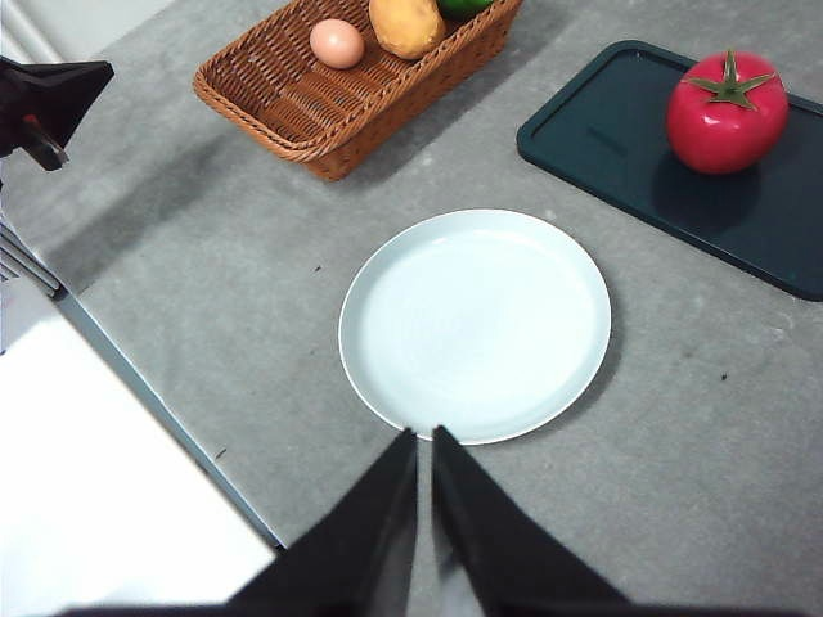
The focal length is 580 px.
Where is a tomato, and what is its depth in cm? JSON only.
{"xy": [727, 115], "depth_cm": 38.3}
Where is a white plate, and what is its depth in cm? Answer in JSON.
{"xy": [476, 320], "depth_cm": 40.6}
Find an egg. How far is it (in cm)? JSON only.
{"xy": [336, 41], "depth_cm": 54.8}
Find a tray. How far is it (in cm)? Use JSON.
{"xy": [755, 217], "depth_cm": 40.4}
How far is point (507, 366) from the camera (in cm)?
38.3
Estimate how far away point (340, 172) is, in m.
0.50
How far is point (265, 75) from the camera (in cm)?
56.9
